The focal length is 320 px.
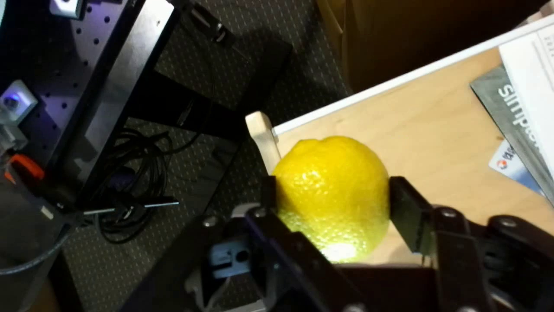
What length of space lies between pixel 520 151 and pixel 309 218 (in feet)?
0.869

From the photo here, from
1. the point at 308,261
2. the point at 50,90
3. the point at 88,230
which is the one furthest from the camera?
the point at 88,230

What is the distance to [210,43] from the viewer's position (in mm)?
1121

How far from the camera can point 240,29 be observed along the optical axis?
1114 mm

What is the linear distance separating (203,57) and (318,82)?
41.8 centimetres

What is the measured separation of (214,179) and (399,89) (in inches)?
33.66

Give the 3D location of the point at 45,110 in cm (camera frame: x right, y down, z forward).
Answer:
(-26.8, -5.4, 36.8)

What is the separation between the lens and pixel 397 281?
0.090 metres

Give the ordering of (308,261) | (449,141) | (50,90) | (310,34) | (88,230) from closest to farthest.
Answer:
(308,261)
(449,141)
(50,90)
(310,34)
(88,230)

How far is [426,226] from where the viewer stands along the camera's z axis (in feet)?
0.421

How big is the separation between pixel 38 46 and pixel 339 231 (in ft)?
1.344

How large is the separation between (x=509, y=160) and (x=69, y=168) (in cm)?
46.6

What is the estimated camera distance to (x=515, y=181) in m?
0.303

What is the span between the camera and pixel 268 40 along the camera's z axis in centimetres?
107.4

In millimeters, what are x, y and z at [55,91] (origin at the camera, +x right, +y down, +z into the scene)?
(-253, -75, 363)

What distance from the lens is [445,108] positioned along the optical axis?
316mm

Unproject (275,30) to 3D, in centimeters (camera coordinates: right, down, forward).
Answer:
(-0.8, -43.5, 109.1)

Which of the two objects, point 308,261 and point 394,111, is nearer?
point 308,261

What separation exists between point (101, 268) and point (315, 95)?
106.4 centimetres

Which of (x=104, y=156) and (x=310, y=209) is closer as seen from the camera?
(x=310, y=209)

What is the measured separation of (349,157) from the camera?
0.155 metres

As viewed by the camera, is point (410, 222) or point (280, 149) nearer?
point (410, 222)

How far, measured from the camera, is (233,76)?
1.107m
